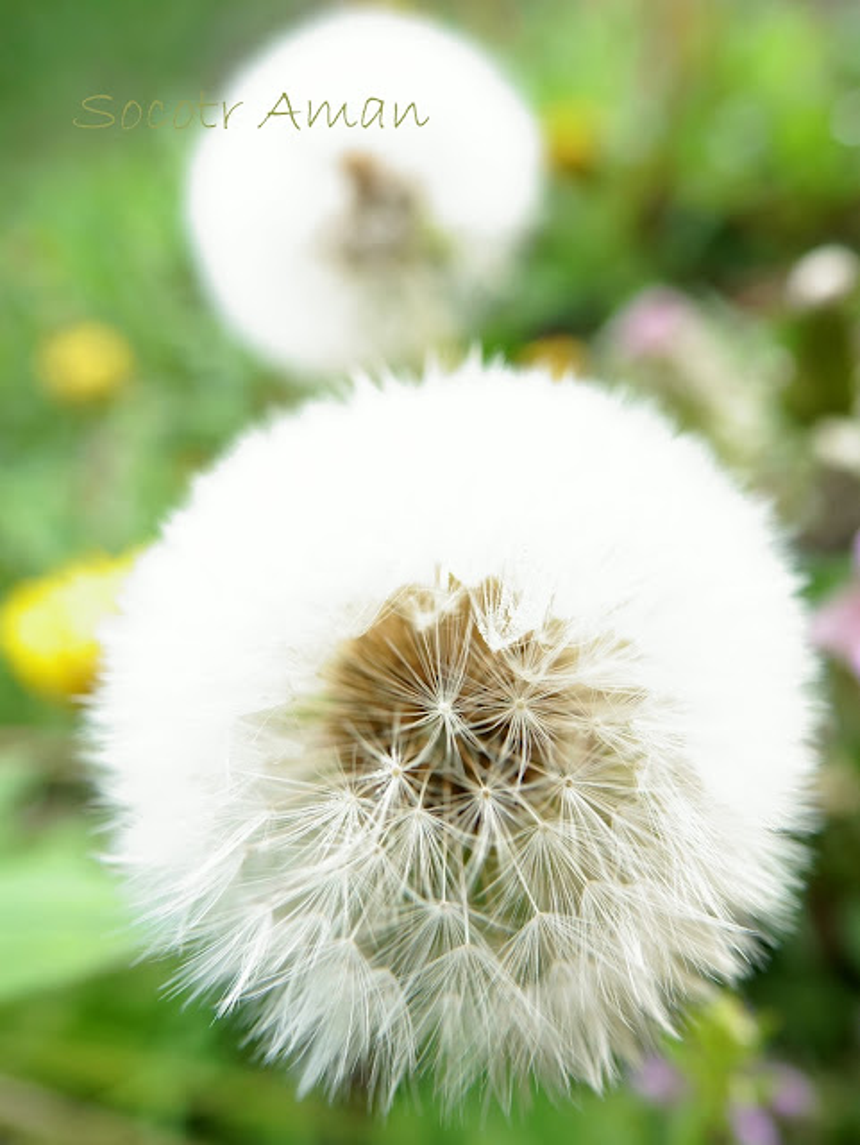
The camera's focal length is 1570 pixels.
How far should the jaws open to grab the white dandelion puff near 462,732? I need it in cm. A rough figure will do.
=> 5 centimetres
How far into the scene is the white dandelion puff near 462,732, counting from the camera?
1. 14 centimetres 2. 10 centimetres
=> 2
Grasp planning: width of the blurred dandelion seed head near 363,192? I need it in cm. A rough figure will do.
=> 4 centimetres
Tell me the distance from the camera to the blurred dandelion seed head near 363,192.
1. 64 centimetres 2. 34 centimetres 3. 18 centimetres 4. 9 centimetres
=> 3
